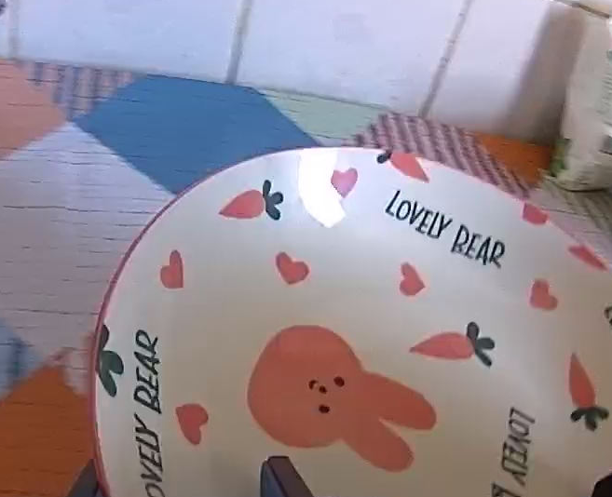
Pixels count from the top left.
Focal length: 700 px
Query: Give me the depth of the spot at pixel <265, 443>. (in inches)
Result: 6.7 inches
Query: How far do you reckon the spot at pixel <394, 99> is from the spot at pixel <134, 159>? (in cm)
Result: 21.4 centimeters
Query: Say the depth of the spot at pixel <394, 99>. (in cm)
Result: 51.6 centimeters
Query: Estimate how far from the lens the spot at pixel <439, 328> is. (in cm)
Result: 21.5 centimeters
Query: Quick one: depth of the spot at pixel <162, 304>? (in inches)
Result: 6.7 inches
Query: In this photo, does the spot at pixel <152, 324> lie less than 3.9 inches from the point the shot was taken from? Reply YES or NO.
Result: NO
